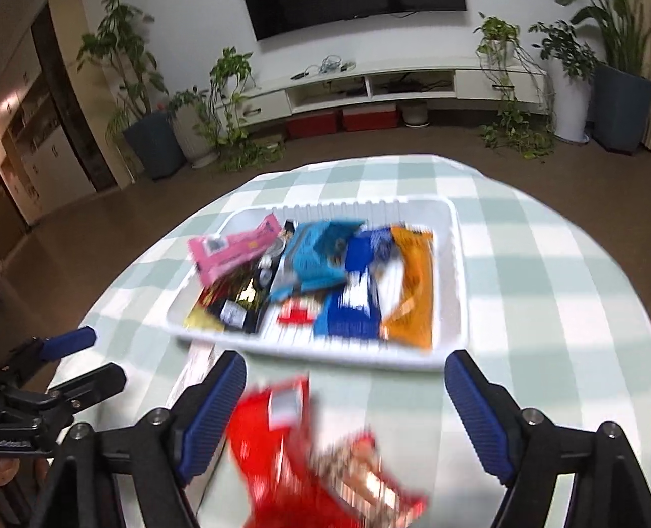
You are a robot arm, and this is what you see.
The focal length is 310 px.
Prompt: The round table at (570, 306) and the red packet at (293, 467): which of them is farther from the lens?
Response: round table

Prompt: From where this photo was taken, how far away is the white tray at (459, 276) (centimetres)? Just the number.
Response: 23

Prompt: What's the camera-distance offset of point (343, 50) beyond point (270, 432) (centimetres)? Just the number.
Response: 152

